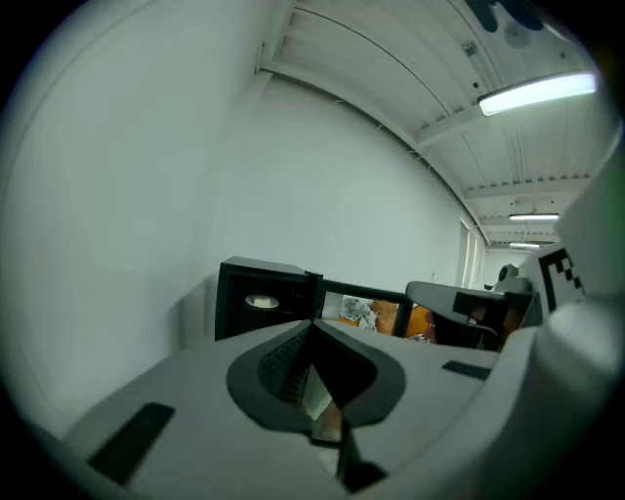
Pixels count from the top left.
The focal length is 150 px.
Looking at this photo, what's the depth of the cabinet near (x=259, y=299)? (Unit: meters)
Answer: Roughly 0.615 meters from the viewpoint.
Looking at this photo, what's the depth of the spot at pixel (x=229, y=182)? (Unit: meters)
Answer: Roughly 0.854 meters from the viewpoint.
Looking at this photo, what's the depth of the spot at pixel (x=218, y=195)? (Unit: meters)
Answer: Roughly 0.823 meters from the viewpoint.
